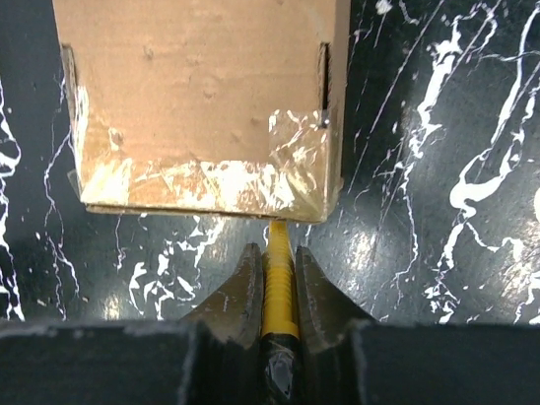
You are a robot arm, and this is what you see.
In this image, the depth of the surface at (506, 45) is roughly 17.1 cm.
The surface at (360, 189) is at a depth of 20.7 cm.
The distance between the lens and the surface at (301, 215) is 15.4 cm.
Measured from the camera, the surface at (86, 135) is 16.7 cm away.
The camera sees the surface at (51, 242) at a depth of 26.9 cm.
Between the surface at (413, 91) and the surface at (150, 88), the greater distance from the camera belongs to the surface at (413, 91).
